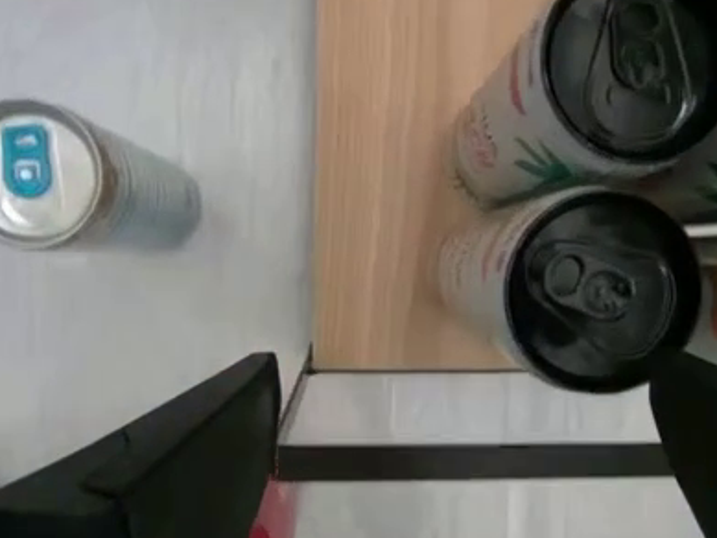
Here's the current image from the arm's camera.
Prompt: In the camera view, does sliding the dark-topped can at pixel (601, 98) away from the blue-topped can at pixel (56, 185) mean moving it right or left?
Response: right

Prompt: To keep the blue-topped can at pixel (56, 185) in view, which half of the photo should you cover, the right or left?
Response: right

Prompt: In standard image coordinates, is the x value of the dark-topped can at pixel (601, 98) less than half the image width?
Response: no

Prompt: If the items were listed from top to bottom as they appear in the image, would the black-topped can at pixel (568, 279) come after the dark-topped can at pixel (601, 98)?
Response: yes

